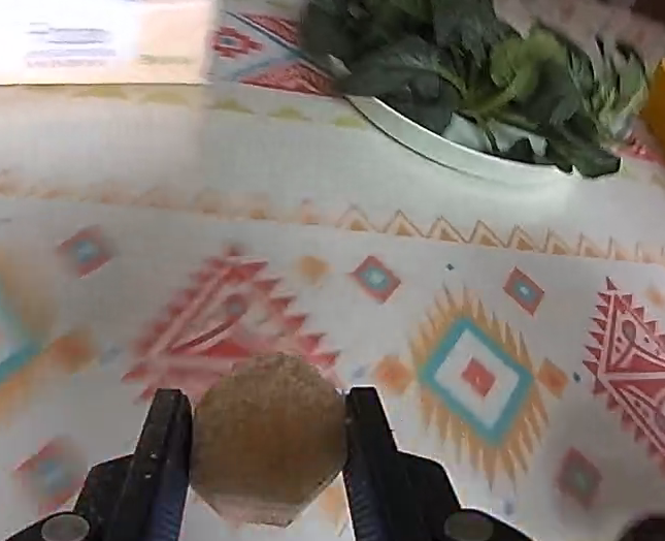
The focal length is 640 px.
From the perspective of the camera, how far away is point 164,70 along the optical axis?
0.287 m

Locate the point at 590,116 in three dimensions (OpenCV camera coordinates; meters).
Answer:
(0.139, -0.080, 0.313)

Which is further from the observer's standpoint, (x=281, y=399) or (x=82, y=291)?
(x=82, y=291)

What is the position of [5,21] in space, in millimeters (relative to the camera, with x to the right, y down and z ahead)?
(-143, -110, 238)

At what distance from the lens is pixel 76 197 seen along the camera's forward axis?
239mm

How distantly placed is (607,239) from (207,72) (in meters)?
0.232

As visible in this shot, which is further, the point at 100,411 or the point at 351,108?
the point at 351,108

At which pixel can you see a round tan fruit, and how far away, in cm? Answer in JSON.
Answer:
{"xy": [267, 437], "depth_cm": 11.0}

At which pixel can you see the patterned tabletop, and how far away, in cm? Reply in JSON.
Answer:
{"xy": [85, 156], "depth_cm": 25.5}

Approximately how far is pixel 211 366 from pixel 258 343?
0.020 m

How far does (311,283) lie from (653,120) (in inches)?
12.77

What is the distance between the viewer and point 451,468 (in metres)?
0.210

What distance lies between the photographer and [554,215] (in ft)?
1.048

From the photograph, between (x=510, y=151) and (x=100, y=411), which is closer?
(x=100, y=411)

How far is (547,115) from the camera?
0.947 feet

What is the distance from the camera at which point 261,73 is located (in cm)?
32.8

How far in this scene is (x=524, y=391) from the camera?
241 mm

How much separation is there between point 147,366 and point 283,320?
0.053 meters

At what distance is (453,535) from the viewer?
0.078 m
